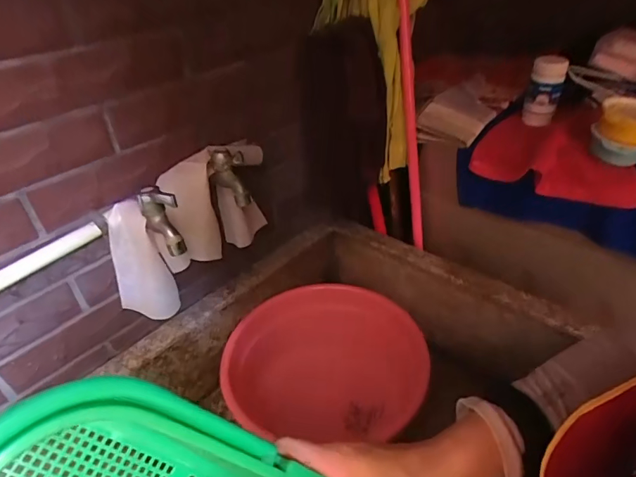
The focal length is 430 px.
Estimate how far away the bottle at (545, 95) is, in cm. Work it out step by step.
Edge pixels: (554, 55), (535, 126)
True size ~ 13.6 cm
Apparent size = sqrt((554 - 535)**2 + (126 - 55)**2) = 73 px
Depth = focal length * true size / apparent size = 430 * 13.6 / 73 = 80.1 cm
